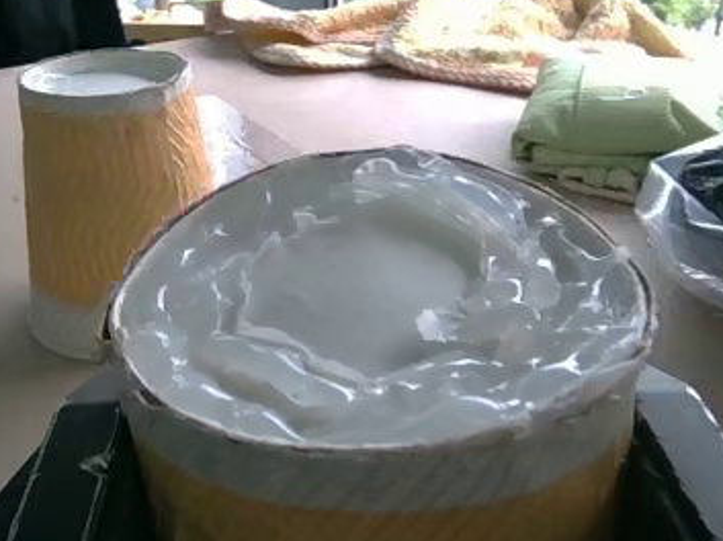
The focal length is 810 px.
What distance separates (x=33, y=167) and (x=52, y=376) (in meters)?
0.070

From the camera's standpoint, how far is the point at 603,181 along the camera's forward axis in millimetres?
407

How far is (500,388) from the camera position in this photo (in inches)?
2.64

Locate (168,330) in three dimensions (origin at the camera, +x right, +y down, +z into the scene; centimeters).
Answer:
(-1.8, 0.6, 7.5)

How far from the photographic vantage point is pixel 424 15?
60.5 cm

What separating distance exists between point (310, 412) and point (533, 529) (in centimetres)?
2.0

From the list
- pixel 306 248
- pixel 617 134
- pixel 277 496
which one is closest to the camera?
pixel 277 496

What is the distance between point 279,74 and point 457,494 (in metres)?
0.542

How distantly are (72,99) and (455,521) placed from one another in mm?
219

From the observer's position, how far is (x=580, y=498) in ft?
0.226

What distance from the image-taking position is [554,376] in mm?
68

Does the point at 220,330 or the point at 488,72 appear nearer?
the point at 220,330

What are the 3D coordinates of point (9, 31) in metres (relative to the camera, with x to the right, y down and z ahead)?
(-0.395, -0.269, 0.874)

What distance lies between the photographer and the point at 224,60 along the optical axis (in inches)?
24.01

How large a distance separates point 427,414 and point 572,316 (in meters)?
0.019

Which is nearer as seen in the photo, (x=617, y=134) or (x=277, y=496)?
(x=277, y=496)

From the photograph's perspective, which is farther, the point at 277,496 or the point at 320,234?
the point at 320,234

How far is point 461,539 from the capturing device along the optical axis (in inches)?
2.50

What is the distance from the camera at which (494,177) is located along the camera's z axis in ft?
0.307

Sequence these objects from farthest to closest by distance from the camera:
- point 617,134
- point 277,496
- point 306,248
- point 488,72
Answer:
point 488,72 > point 617,134 > point 306,248 > point 277,496

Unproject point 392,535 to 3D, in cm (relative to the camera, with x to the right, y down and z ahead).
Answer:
(0.2, 2.0, 6.2)

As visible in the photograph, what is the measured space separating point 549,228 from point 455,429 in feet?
0.107

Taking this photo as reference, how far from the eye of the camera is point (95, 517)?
0.204 ft
